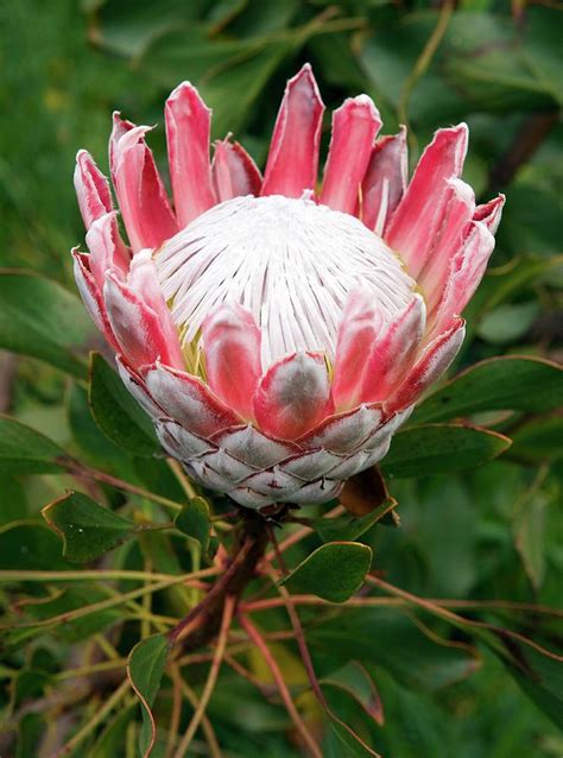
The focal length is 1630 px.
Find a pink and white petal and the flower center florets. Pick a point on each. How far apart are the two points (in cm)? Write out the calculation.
Pink and white petal: at (427, 197), depth ≈ 54.4 cm
Flower center florets: at (278, 271), depth ≈ 50.6 cm
Difference in the image plane ≈ 5.6 cm
Depth difference = 54.4 - 50.6 = 3.8 cm
Total distance = √(difference in the image plane² + depth difference²) = √(5.6² + 3.8²) = 6.8 cm
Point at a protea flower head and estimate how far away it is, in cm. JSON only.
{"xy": [280, 286], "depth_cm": 50.3}
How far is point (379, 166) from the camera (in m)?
0.56
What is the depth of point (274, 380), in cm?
47.4
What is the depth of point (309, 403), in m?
0.48
